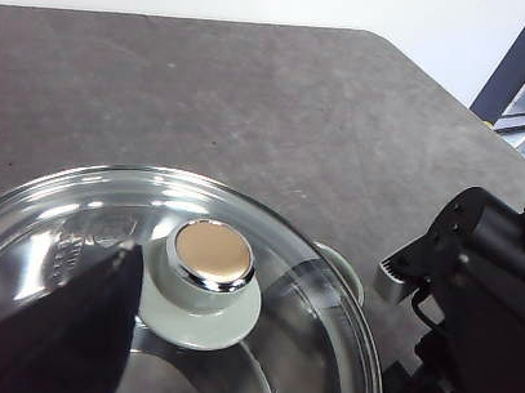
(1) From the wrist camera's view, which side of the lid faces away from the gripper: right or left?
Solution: left
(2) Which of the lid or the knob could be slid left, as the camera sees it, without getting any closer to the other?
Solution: the lid
